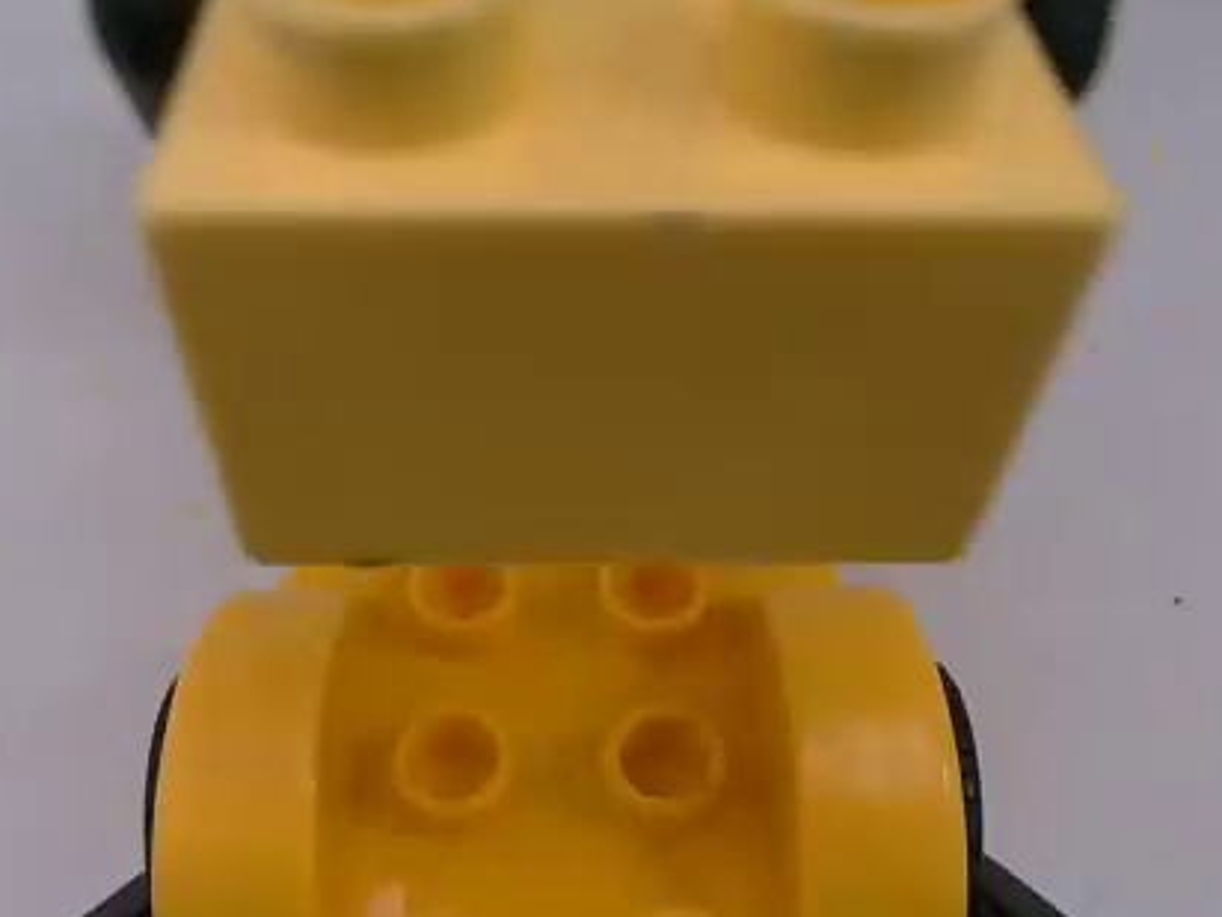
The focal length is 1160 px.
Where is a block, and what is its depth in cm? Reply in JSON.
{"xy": [603, 221], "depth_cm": 4.7}
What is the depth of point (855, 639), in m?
0.084
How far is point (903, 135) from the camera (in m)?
0.048
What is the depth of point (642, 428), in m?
0.055
